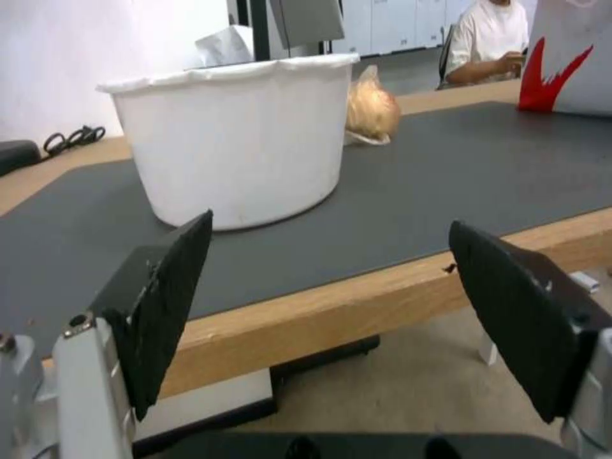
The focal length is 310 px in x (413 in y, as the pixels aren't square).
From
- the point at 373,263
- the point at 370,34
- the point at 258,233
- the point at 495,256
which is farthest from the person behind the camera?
the point at 370,34

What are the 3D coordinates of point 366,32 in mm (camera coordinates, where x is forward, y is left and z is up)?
(2704, -534, 1308)

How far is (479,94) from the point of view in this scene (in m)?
0.734

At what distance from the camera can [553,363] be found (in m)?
0.076

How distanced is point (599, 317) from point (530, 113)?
22.01 inches

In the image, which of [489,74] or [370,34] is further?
[370,34]

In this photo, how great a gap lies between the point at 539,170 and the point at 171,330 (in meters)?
0.346

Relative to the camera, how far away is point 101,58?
2.216ft

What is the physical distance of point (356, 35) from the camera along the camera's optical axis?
2.693 meters

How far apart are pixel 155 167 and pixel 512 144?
0.400m

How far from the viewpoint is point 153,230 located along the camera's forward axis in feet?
0.862

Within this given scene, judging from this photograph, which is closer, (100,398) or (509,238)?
(100,398)

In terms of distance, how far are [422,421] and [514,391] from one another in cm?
34.2

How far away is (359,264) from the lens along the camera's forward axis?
197 millimetres

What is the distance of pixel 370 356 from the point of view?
1.219 m

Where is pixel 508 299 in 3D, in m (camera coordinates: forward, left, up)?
(0.092, -0.061, -0.015)

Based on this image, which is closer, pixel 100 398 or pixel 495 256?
pixel 100 398

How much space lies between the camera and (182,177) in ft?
0.747

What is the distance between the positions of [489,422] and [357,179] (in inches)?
38.13

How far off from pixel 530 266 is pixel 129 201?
347mm

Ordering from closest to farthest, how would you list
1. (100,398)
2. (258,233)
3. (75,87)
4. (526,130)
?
(100,398) → (258,233) → (526,130) → (75,87)

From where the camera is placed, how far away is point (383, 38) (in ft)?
9.012

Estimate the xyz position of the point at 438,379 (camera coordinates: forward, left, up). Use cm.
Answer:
(111.5, -48.2, -40.5)
